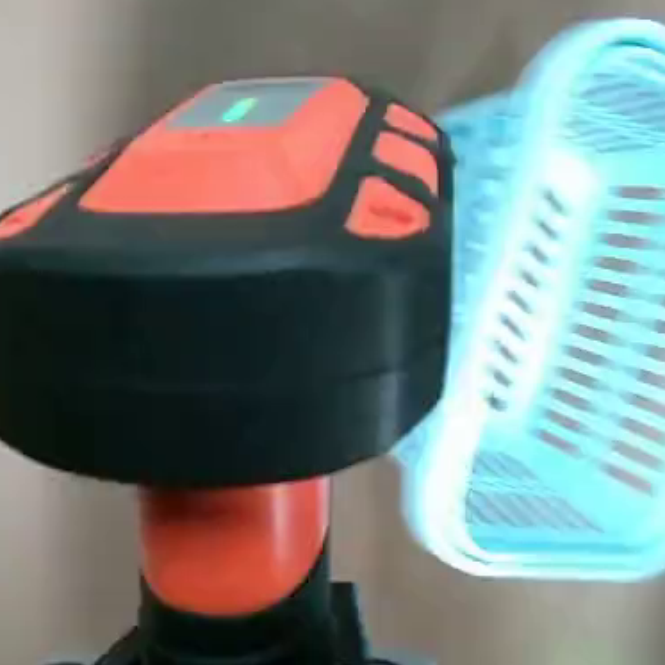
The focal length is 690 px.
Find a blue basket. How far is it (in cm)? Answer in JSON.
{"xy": [648, 195], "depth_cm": 49.6}
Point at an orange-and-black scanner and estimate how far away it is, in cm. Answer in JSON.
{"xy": [209, 320], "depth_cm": 7.5}
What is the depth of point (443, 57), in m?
0.497
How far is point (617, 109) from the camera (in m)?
0.430
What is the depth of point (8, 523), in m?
0.499
